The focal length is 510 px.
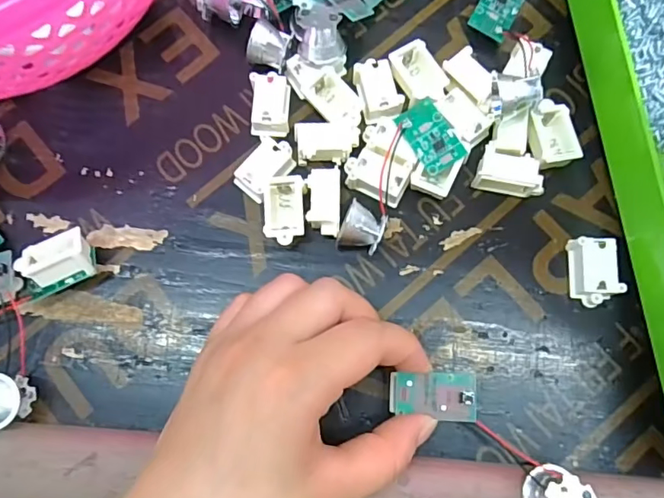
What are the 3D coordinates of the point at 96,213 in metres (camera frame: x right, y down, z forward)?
(-0.111, -0.017, 0.241)

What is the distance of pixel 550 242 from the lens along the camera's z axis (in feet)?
0.783

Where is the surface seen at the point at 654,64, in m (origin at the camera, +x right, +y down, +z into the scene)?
(0.145, -0.083, 0.239)

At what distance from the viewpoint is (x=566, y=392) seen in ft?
0.738

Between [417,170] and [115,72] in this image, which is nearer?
[417,170]

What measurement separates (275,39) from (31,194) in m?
0.137

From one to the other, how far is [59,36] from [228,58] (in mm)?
85

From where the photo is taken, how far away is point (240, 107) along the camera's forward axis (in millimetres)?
253

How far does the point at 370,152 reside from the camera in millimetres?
234

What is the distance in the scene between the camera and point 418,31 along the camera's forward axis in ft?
0.860

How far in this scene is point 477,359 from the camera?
0.228 meters

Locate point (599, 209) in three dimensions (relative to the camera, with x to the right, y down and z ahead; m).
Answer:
(0.125, -0.018, 0.243)

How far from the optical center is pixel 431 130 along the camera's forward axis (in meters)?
0.233

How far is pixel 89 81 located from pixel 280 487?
211mm

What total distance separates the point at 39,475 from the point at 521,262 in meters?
0.226

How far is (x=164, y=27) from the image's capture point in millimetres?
261

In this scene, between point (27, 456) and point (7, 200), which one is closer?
point (27, 456)

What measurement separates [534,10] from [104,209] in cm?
23.3

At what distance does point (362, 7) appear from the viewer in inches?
9.76

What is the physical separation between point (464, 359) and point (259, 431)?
10.7cm
